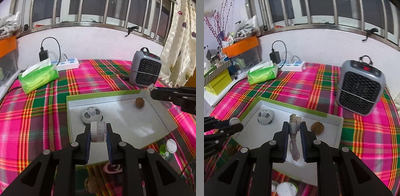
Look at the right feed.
Depth-wise, of the walnut at pixel [318, 128] and the round white gadget at pixel [265, 116], the nearer is the walnut.
Comparing point [224, 134] with point [228, 101], the object at greater depth is point [228, 101].
From the viewpoint of this photo, the grey heater at pixel [360, 90] is 181 millimetres away.
